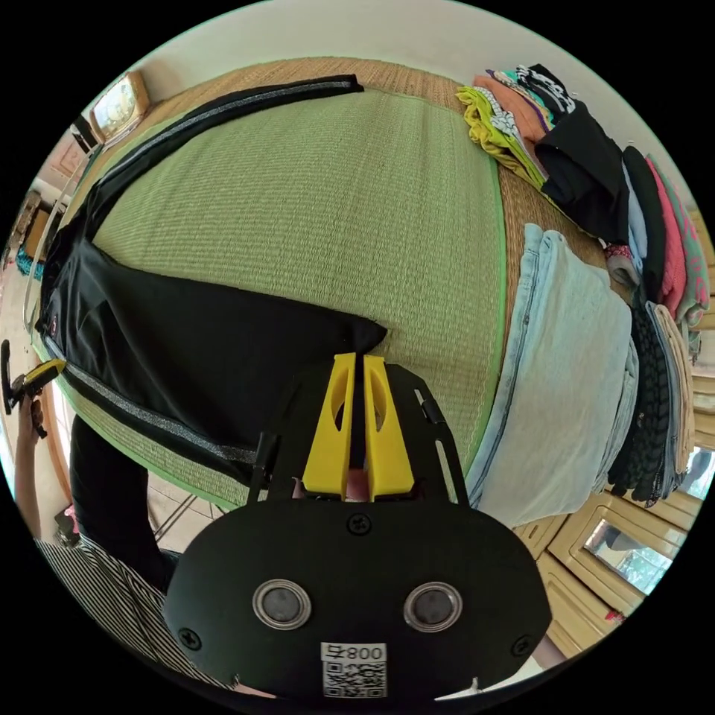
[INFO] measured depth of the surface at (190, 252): 14.7 cm
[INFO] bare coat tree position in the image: not in the image
